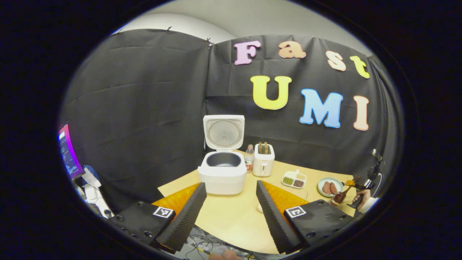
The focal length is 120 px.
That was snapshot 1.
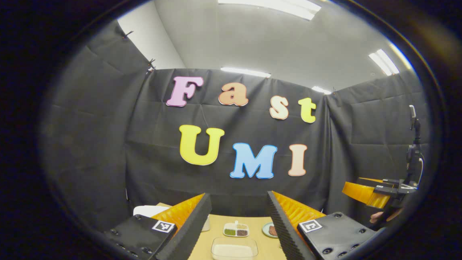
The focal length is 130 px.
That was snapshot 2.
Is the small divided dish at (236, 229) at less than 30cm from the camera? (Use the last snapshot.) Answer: No
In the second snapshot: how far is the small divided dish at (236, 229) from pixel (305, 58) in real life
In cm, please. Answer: 316.5cm
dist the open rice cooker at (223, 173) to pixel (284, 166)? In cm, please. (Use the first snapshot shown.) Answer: 56.1cm
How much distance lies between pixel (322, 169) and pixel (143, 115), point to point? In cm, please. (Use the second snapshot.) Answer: 168.3cm
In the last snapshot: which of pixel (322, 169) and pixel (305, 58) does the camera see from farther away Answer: Pixel (305, 58)
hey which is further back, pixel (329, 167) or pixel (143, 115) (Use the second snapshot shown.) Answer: Pixel (143, 115)
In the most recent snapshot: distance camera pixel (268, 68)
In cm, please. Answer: 263.6cm
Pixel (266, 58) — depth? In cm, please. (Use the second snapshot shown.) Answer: 236.3cm
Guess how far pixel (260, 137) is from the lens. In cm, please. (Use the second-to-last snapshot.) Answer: 104.8cm
